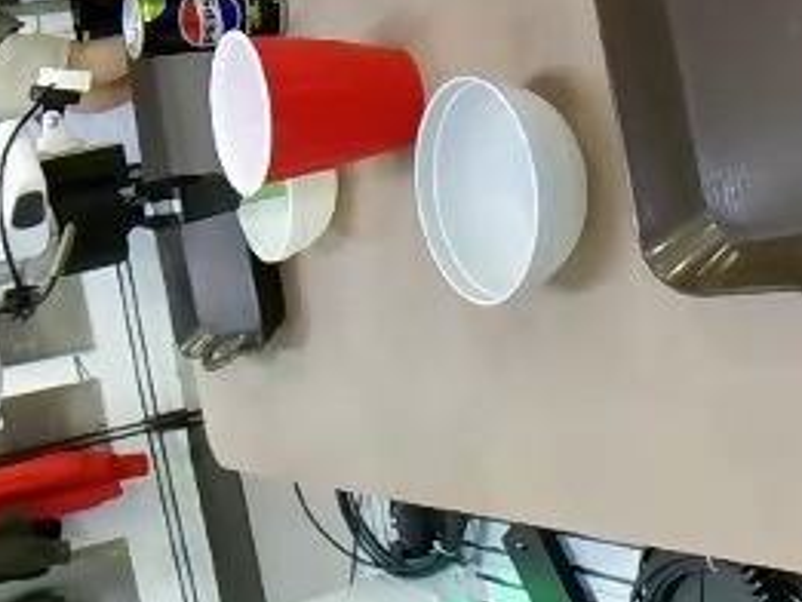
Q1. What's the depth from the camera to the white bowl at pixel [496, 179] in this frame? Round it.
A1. approx. 59 cm

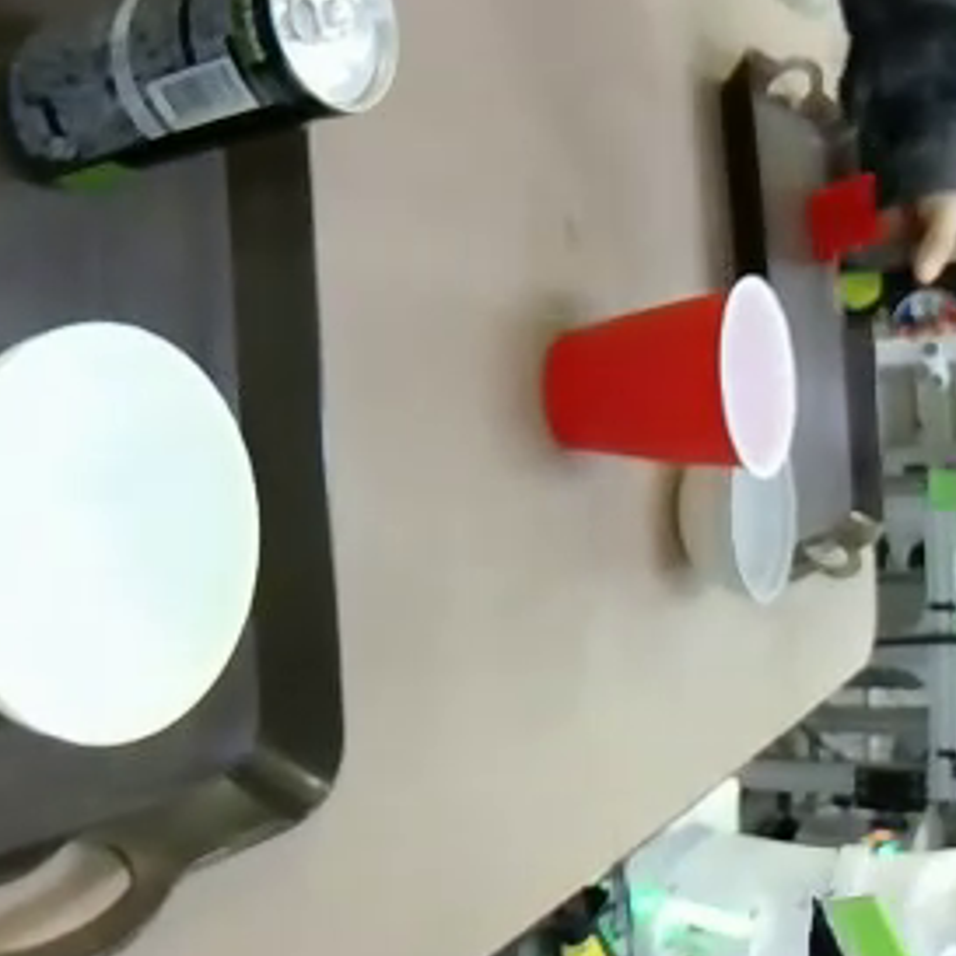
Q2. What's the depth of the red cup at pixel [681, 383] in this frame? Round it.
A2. approx. 60 cm

